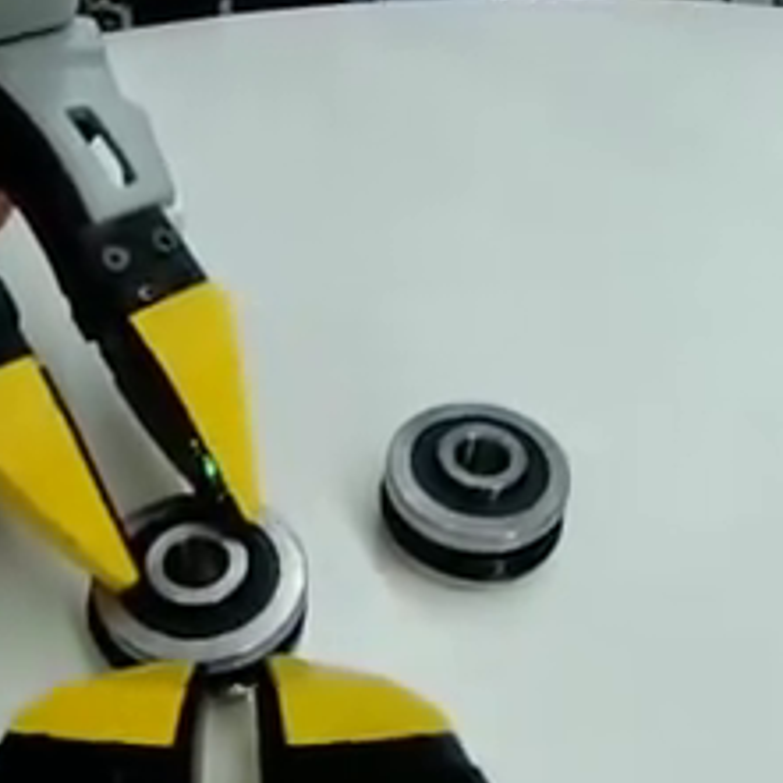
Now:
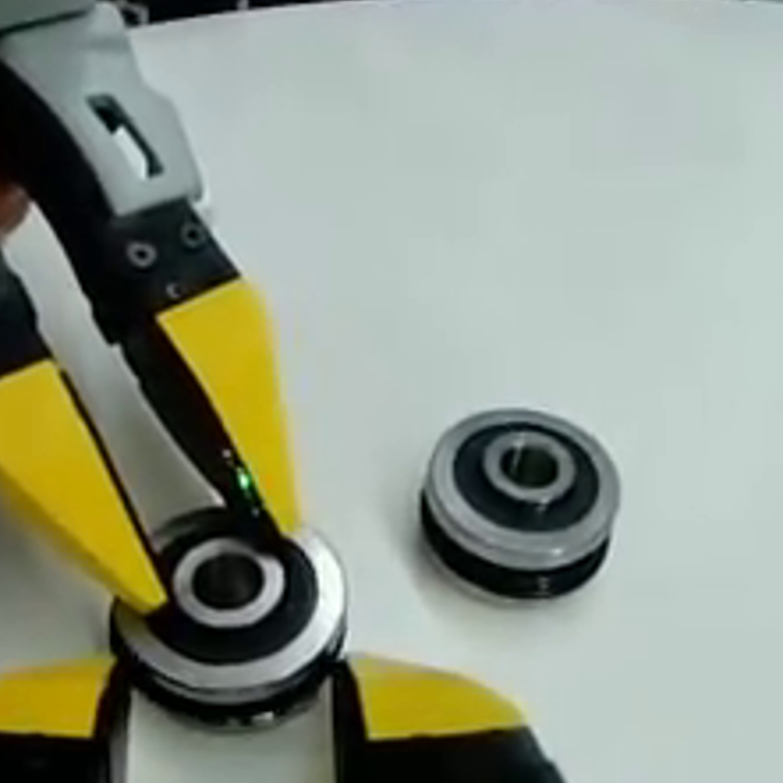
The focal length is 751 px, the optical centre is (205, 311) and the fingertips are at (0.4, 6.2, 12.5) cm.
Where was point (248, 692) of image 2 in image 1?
[215, 664]
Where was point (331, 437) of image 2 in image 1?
[294, 429]
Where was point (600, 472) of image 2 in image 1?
[551, 462]
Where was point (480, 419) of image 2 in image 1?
[436, 412]
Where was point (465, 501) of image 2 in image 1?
[422, 488]
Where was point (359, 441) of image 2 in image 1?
[322, 432]
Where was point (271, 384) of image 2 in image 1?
[237, 381]
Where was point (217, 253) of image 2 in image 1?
[187, 257]
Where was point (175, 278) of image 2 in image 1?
[147, 280]
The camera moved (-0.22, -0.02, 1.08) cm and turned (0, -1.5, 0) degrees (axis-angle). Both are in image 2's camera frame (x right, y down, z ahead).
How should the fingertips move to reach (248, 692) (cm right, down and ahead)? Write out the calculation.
In image 1: (215, 664)
Lens distortion: too large to triangulate
Depth by eye ~ 11.2 cm
Right of the camera ~ 0.7 cm
Down from the camera ~ 6.3 cm
Offset = (right, down, depth) - fingertips = (0.7, 6.3, 11.2) - (0.4, 6.2, 12.5) = (0.3, 0.1, -1.3) cm
Between the fingers? yes
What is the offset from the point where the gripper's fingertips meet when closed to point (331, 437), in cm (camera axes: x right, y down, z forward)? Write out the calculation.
In image 1: (294, 429)
Lens distortion: too large to triangulate
Depth by eye ~ 18.1 cm
Right of the camera = (x - centre x) * depth / focal length = (331 - 205) * 18.1 / 751 = 3.0 cm
Down from the camera = (y - centre y) * depth / focal length = (437 - 311) * 18.1 / 751 = 3.0 cm
Offset = (right, down, depth) - fingertips = (3.0, 3.0, 18.1) - (0.4, 6.2, 12.5) = (2.6, -3.2, 5.6) cm
Between the fingers? no
